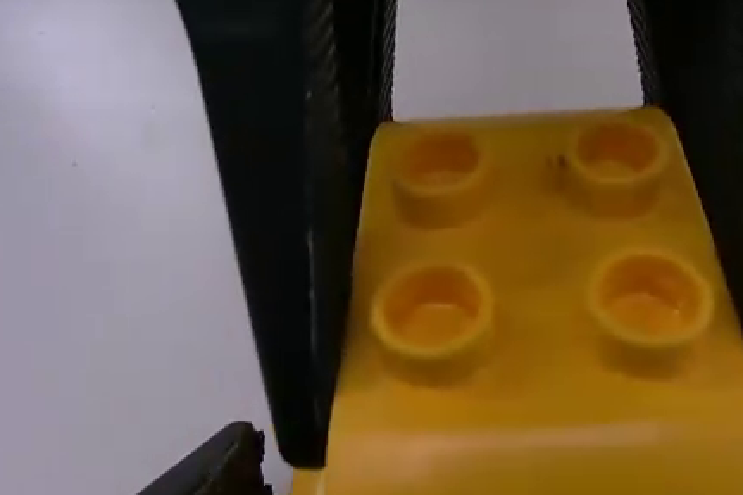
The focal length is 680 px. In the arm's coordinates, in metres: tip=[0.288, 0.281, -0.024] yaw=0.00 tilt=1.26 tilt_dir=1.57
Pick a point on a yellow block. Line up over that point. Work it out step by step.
Yellow block: at (543, 342)
Where the gripper would land: (479, 459)
Error right in the image: about 0.006 m
Error up in the image: about -0.013 m (as if seen from straight overhead; perspective puts the point's pixel above the landing spot)
Image right, in the arm's axes = (cos(yaw), sin(yaw)) = (cos(0.00), sin(0.00)) = (1.000, 0.000)
Image up, in the arm's axes = (-sin(yaw), cos(yaw)) = (0.000, 1.000)
Move = error right * image right + error up * image up = 0.006 * (1.000, 0.000) + (-0.013) * (0.000, 1.000) = (0.006, -0.013) m
New position = tip + move = (0.288, 0.281) + (0.006, -0.013) = (0.294, 0.268) m
Distance to move = sqrt(0.006^2 + (-0.013)^2) = 0.014 m
Lined up to begin with (within 0.02 m)? 0.014 < 0.02, so yes
